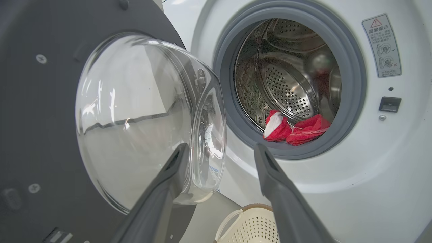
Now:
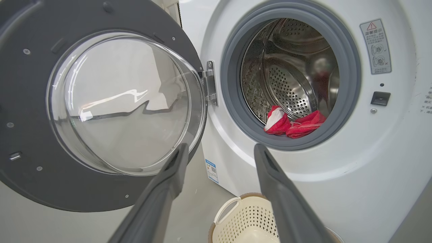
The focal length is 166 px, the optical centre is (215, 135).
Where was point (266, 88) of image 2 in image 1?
[264, 89]
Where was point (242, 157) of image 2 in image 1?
[244, 169]
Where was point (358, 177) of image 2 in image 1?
[368, 189]
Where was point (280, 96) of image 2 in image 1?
[279, 96]
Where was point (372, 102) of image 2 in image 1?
[381, 109]
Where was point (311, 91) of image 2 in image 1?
[311, 89]
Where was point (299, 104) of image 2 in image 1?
[299, 103]
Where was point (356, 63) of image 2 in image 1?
[361, 65]
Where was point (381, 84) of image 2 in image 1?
[390, 88]
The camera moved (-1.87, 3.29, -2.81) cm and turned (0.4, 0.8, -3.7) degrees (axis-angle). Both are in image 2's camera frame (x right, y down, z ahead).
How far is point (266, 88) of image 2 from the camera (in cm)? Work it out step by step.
In image 1: (264, 89)
Lens distortion: small
With the camera's turn undone = (264, 89) rotated by (-0.4, -0.8, 3.7) degrees = (264, 94)
Shift in y = 94 − 88 = 6 px, too small to triangulate
Depth by eye ≈ 80.6 cm
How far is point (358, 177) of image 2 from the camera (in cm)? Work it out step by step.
In image 1: (368, 189)
Lens distortion: too large to triangulate
Depth by eye ≈ 31.5 cm
